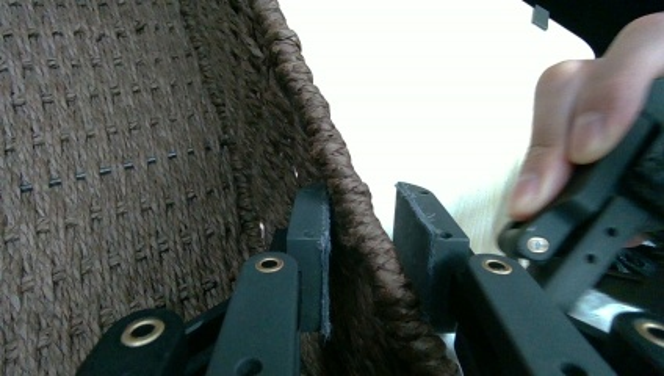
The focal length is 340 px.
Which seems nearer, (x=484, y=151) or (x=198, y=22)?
(x=198, y=22)

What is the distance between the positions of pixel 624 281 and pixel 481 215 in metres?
0.168

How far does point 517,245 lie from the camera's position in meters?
0.111

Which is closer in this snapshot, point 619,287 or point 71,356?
point 71,356

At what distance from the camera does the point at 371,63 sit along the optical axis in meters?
0.294

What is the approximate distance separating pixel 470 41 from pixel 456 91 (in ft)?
0.278

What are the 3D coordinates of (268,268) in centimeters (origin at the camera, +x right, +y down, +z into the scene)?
(-1.3, 1.6, 6.9)

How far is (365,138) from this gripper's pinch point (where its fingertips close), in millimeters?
147

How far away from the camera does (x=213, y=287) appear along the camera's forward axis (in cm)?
17.4

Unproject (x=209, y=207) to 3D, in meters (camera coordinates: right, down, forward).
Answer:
(-0.069, 0.011, 0.190)

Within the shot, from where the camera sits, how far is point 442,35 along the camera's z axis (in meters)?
0.344

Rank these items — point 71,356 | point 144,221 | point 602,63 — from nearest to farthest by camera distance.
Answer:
point 602,63
point 71,356
point 144,221

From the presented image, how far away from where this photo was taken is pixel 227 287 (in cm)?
17.6

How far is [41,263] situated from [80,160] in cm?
5.6

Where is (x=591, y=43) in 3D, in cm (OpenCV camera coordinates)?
(34.0, -19.1, 44.3)

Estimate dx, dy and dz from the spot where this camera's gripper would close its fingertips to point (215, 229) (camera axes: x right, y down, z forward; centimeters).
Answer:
(-7.4, 1.5, 7.3)

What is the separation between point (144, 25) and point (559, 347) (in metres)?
0.280

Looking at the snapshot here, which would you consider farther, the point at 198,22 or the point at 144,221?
the point at 198,22

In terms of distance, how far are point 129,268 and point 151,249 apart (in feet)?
0.042

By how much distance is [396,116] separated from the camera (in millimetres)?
274

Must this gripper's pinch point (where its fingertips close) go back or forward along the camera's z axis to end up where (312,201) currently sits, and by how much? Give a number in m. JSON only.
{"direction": "back", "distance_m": 0.023}

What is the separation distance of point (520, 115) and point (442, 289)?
1.003ft

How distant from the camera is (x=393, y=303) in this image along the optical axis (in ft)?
0.242

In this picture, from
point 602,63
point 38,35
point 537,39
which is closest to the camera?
point 602,63

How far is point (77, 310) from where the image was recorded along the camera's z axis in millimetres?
153

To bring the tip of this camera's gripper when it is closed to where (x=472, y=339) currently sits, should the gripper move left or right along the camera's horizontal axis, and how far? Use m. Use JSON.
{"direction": "right", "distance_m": 0.017}

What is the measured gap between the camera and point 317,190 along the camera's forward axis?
9.6 cm
